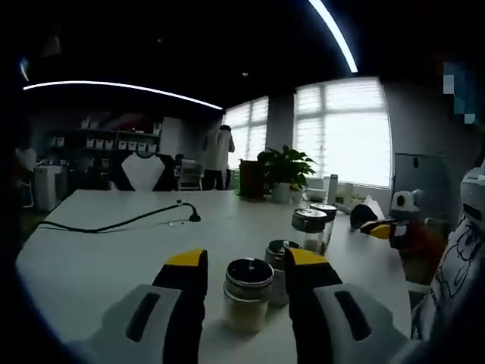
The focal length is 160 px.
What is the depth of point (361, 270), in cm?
23.1
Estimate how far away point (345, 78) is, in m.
1.934
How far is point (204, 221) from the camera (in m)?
0.513
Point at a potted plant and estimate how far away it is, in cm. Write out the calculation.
Position in the image: (285, 168)
Endpoints: (264, 151), (301, 188)
Size in the image = √((301 − 264)² + (188 − 151)²) = 52 px
Physical size ≈ 34.9 cm
Depth = focal length × physical size / size in the image = 160 × 34.9 / 52 = 107.4 cm
